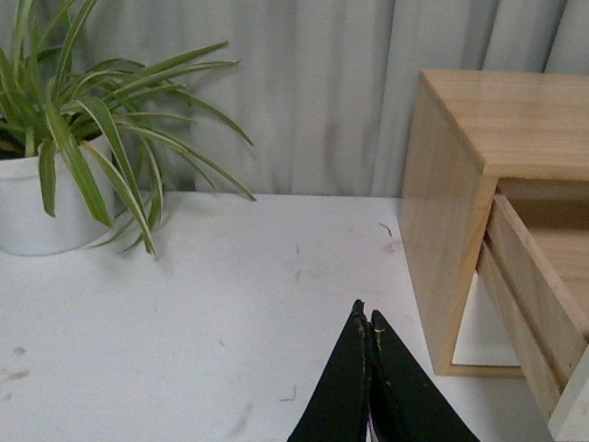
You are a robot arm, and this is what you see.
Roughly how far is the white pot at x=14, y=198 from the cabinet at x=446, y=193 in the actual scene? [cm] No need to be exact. 44 centimetres
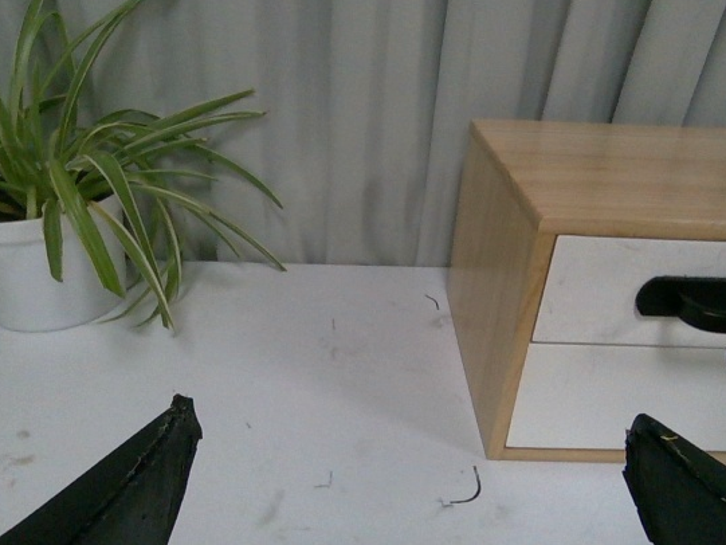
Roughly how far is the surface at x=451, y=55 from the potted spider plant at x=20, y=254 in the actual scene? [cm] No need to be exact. 46 centimetres
